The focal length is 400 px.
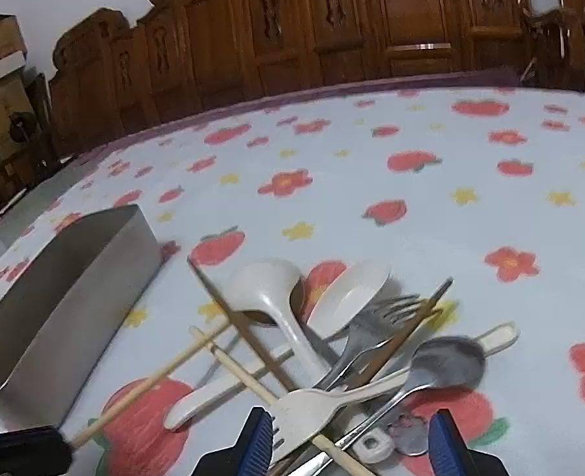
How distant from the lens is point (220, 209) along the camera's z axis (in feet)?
1.309

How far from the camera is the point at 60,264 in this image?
36.2cm

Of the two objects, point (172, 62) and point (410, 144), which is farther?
point (172, 62)

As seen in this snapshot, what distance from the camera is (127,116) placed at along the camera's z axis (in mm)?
1617

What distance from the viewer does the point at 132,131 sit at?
5.357ft

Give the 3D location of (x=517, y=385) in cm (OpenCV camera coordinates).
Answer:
(10.5, 6.6, 15.7)

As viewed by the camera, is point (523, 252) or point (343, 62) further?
point (343, 62)

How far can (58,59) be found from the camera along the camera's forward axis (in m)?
1.650

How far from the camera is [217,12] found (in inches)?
51.19

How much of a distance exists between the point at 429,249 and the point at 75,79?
78.60 inches

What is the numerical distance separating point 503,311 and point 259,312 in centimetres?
14.6

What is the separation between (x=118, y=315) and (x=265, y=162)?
0.255 m

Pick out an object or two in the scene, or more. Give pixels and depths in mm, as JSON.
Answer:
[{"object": "pale chopstick", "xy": [353, 462], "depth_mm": 142}, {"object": "ladle", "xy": [269, 286], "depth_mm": 236}]

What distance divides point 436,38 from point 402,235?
3.450ft

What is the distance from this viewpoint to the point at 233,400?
0.659 feet

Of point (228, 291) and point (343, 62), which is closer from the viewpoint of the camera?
point (228, 291)

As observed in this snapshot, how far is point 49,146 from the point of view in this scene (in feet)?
5.889

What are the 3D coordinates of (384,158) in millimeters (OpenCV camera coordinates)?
(90, -82, 395)
